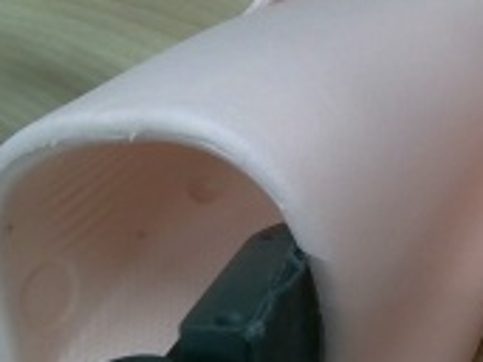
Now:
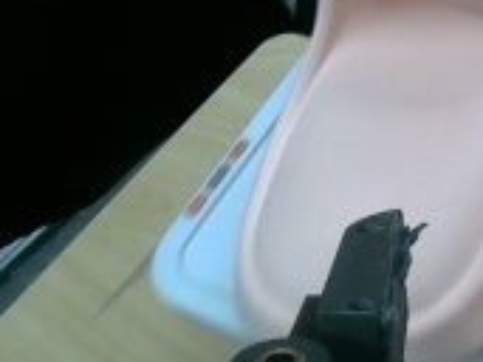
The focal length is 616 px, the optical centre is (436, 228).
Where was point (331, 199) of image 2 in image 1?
out of view
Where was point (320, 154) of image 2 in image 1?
out of view
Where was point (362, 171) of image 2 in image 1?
out of view
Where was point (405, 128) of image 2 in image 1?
out of view
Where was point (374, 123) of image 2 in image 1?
out of view
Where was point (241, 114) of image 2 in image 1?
out of view
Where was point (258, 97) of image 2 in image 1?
out of view
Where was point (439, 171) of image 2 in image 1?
out of view
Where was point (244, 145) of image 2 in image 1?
out of view
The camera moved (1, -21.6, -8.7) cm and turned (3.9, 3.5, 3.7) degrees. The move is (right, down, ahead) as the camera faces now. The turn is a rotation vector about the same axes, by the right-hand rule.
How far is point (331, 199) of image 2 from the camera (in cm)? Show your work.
In image 1: out of view, so can't triangulate
Depth by eye ≈ 21.0 cm
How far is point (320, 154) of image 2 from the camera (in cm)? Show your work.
In image 1: out of view, so can't triangulate
Depth by eye ≈ 22.3 cm
